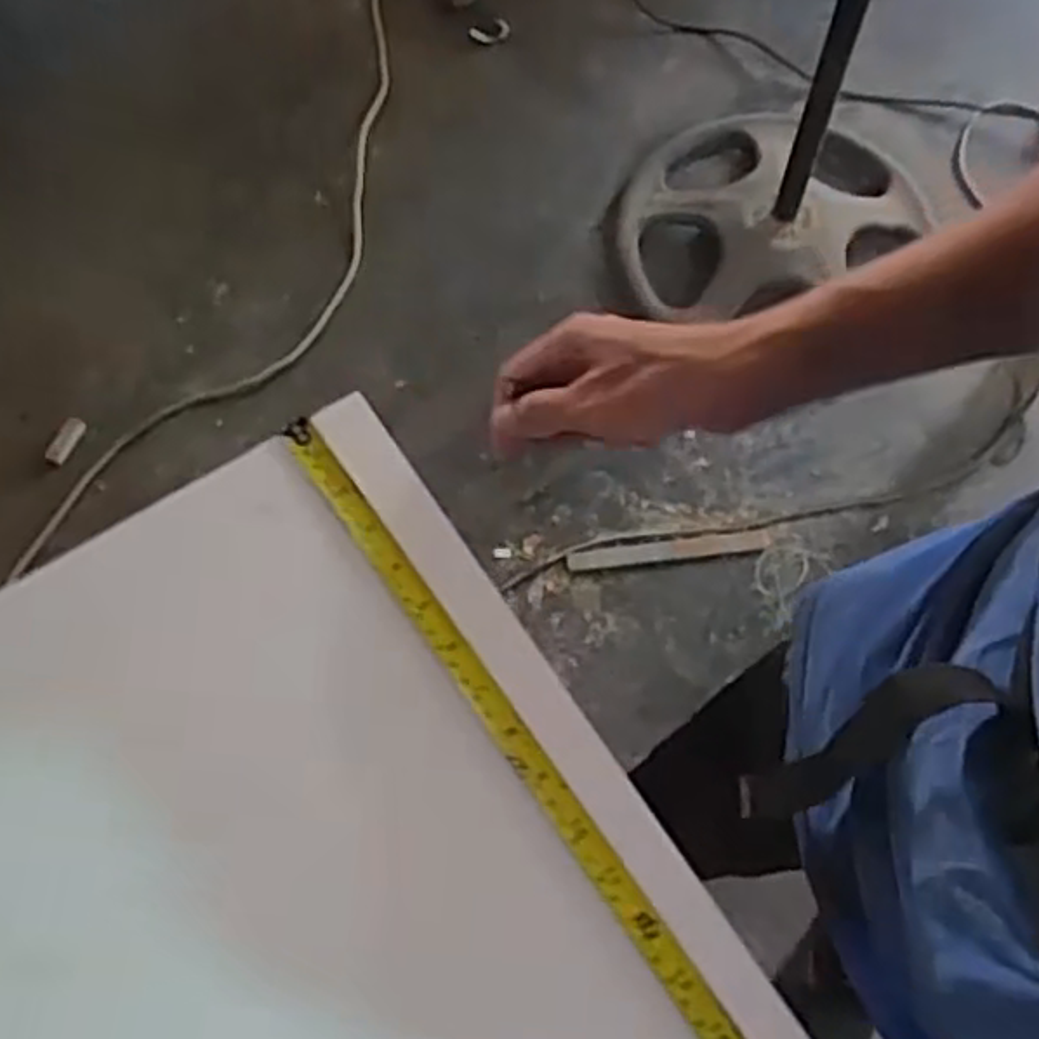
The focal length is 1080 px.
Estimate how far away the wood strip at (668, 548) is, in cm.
146.0
